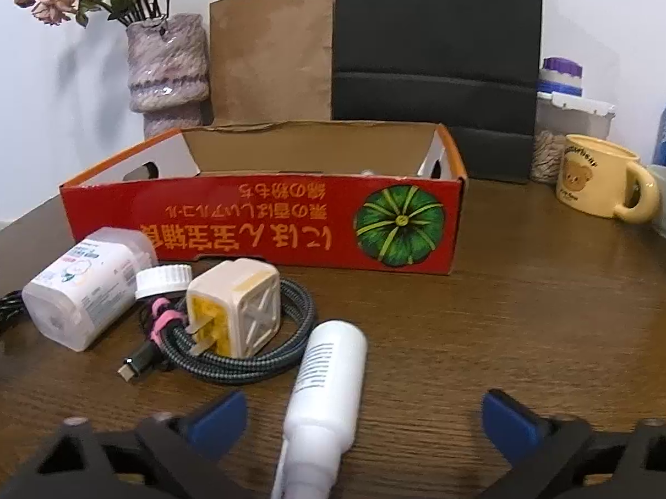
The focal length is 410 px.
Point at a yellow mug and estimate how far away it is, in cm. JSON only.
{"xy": [599, 174], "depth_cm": 39.4}
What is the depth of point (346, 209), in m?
0.27
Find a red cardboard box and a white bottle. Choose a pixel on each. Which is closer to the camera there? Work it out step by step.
Red cardboard box: at (330, 194), depth ≈ 26.3 cm
White bottle: at (324, 403), depth ≈ 15.8 cm
Compare the depths: 15.8 < 26.3
Closer: white bottle
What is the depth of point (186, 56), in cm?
49.9
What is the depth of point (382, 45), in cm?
44.2
